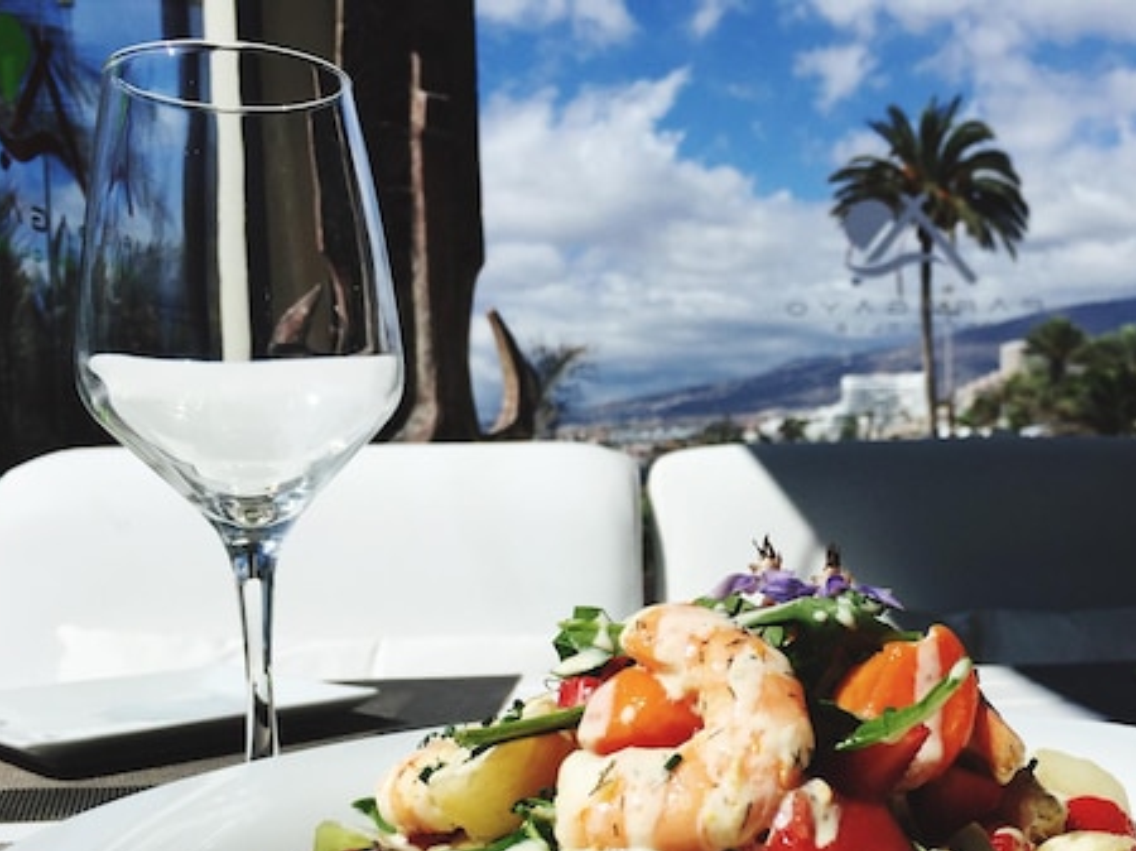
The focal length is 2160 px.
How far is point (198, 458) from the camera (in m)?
0.543
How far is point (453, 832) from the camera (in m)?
0.479
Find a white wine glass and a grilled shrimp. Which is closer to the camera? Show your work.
White wine glass: at (238, 299), depth: about 55.1 cm
Grilled shrimp: at (708, 758), depth: about 40.6 cm
Depths: 40.6 < 55.1
Answer: grilled shrimp
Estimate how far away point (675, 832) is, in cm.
40.4
